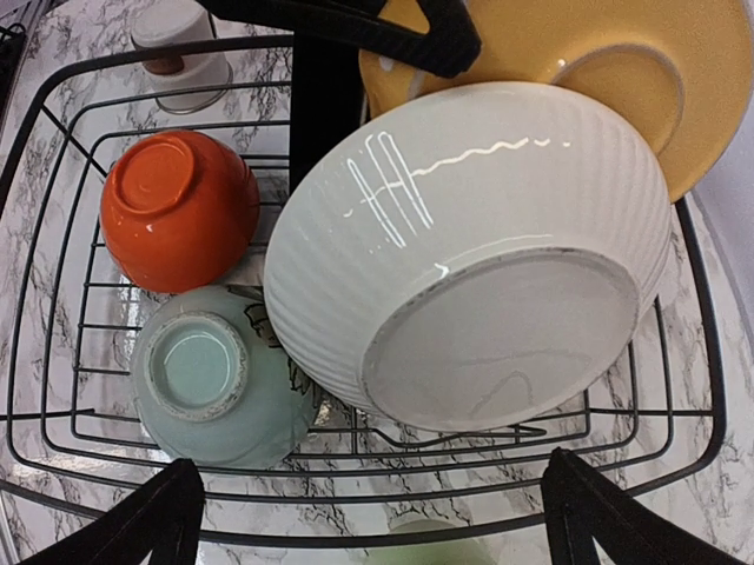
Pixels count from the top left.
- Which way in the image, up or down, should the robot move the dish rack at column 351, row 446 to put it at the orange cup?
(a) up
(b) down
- (a)
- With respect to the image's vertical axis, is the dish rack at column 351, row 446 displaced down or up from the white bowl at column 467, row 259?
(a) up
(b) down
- (b)
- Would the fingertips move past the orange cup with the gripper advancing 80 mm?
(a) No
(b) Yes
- (a)
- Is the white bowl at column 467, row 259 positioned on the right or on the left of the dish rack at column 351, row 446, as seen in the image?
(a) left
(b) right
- (b)
